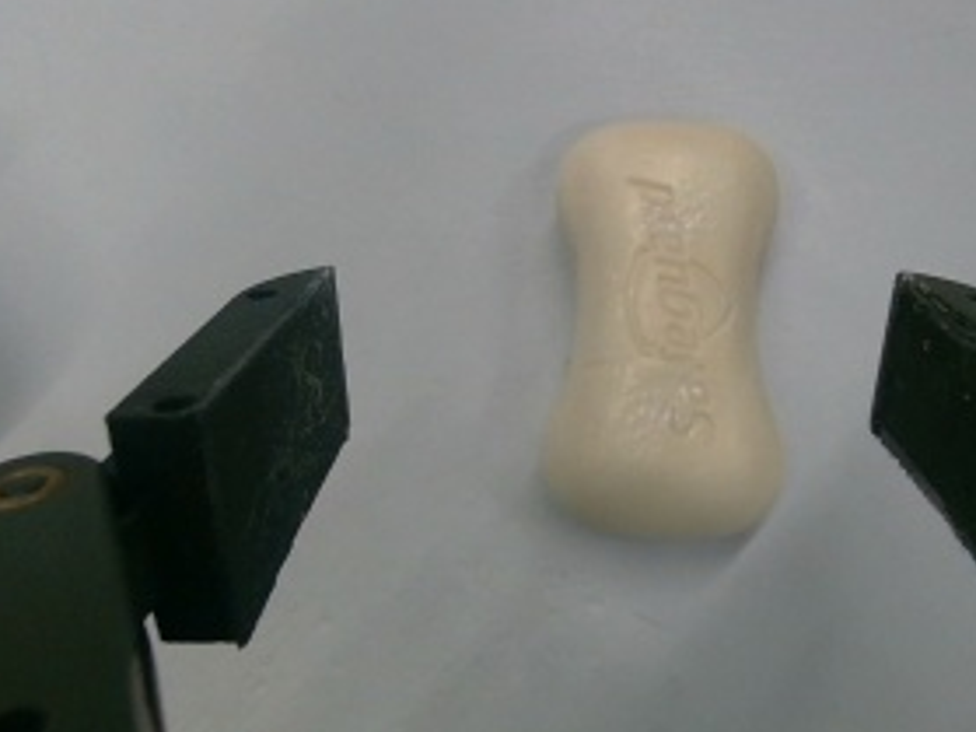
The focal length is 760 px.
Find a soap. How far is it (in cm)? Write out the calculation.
Position in the image: (666, 327)
Edges: (662, 120), (662, 537)
Apparent size = 537 − 120 = 417 px
Actual size ≈ 9.2 cm
Distance from the camera = focal length × actual size ÷ apparent size = 760 × 9.2 ÷ 417 = 16.8 cm
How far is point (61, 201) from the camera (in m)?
0.20
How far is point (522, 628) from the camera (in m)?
0.17
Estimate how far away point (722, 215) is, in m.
0.16
